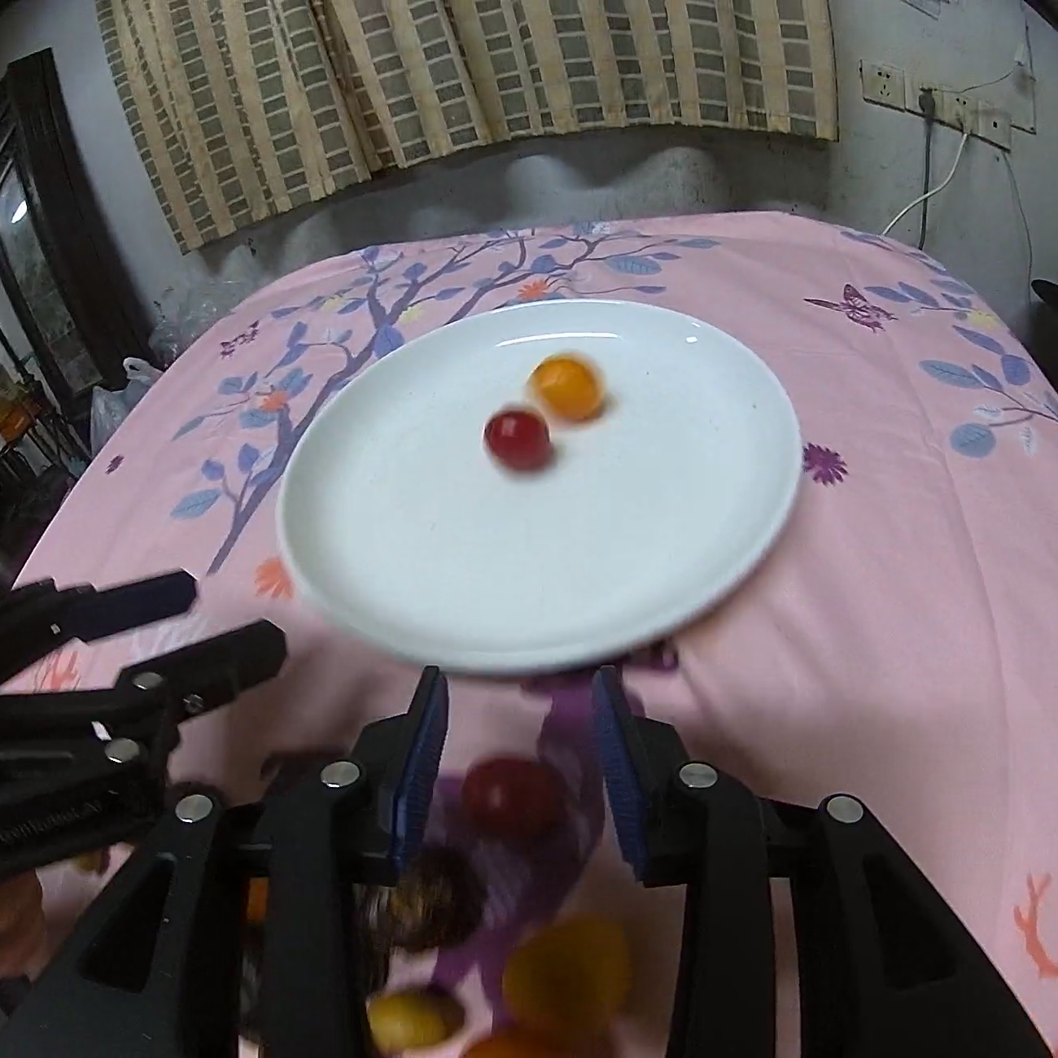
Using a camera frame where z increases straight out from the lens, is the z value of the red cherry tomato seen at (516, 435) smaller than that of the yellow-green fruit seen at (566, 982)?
no
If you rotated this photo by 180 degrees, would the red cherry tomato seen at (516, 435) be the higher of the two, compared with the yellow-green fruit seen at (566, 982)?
no
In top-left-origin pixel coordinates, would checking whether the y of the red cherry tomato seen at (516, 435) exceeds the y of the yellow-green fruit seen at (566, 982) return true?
no
